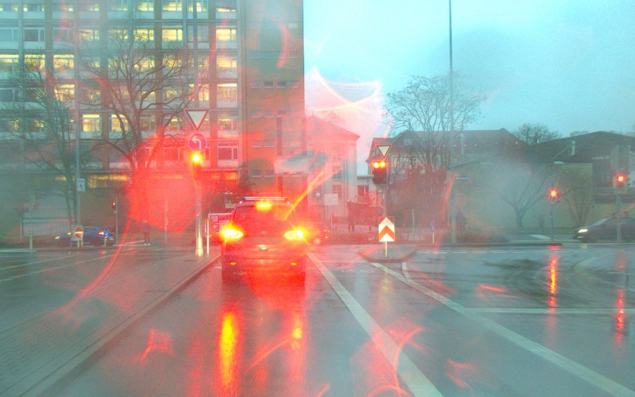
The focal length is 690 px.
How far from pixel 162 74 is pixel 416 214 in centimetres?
913

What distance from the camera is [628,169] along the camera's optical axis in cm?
1608

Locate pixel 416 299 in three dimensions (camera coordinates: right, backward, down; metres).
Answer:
(3.15, -21.99, 3.07)

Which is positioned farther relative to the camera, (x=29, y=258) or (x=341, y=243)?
(x=29, y=258)

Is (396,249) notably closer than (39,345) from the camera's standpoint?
No

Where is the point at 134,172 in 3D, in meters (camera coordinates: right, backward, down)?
(-5.84, -21.82, -0.78)

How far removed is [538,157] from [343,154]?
35680mm

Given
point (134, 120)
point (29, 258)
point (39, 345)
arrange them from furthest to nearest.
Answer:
1. point (29, 258)
2. point (134, 120)
3. point (39, 345)

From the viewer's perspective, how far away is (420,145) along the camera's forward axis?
72.7ft

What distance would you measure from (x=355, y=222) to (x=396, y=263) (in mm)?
1805

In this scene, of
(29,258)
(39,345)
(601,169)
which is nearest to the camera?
(39,345)

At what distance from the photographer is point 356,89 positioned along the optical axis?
25259 mm

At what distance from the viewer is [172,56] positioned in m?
21.9

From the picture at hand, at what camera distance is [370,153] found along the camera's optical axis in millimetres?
22346

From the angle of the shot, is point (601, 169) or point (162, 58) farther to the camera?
point (162, 58)

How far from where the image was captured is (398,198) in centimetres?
2222

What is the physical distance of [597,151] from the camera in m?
16.1

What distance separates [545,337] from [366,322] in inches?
531

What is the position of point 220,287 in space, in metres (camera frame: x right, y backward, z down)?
(-2.00, -14.23, 1.77)

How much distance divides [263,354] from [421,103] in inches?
427

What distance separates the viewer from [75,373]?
245 inches

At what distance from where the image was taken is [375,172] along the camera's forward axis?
2233cm

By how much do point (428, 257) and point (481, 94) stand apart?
513cm
